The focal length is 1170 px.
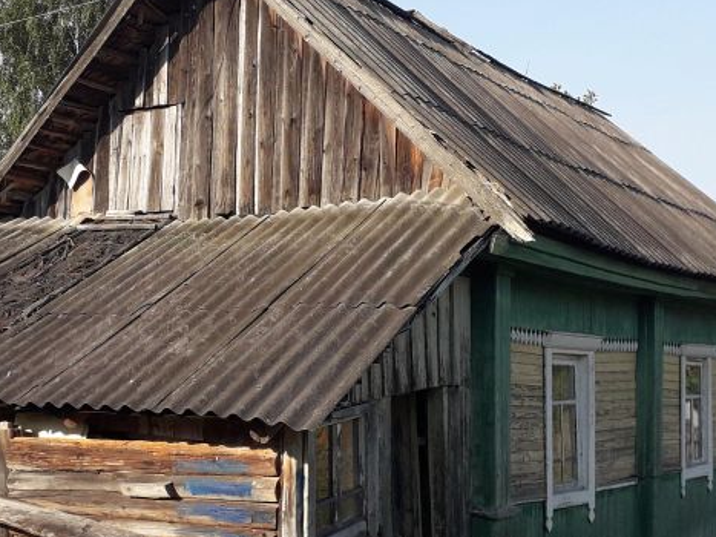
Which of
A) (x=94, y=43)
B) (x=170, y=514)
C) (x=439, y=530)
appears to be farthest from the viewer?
(x=94, y=43)

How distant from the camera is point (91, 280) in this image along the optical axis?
1087 cm

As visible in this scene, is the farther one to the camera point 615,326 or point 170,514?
point 615,326

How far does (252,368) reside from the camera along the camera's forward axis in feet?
26.6

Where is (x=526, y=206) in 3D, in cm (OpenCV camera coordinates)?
(132, -49, 935)

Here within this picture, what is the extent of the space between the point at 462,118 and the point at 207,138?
2612 mm

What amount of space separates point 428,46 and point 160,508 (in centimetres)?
833

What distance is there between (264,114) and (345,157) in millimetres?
1102

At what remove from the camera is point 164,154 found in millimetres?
12309

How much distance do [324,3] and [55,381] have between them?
5.56 meters

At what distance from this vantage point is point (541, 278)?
11043 millimetres

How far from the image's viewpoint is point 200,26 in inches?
480

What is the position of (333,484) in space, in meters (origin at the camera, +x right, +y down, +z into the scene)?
(-0.18, 1.55, 8.51)

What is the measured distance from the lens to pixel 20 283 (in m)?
11.2

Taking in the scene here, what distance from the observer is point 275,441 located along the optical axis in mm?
7996

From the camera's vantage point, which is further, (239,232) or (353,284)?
(239,232)

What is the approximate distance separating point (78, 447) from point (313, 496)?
1967mm

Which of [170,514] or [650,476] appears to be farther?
[650,476]

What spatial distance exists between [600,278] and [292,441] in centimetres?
436

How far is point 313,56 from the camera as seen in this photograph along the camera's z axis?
11.3m

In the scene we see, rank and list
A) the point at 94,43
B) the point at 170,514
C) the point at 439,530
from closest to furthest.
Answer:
the point at 170,514, the point at 439,530, the point at 94,43

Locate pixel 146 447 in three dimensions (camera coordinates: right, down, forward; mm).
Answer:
(-1542, 1297, 8459)

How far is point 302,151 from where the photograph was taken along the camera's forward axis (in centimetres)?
1126
